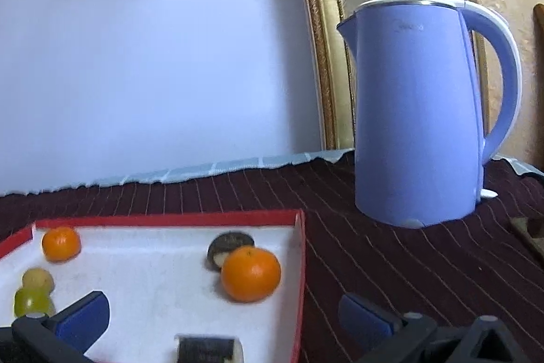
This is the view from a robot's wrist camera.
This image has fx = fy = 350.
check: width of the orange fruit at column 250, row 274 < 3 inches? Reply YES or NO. YES.
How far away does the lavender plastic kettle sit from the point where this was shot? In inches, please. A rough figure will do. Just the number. 11
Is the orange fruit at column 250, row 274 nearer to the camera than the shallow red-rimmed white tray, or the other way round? orange fruit
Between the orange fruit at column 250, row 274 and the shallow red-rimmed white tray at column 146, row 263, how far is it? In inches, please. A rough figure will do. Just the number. 5
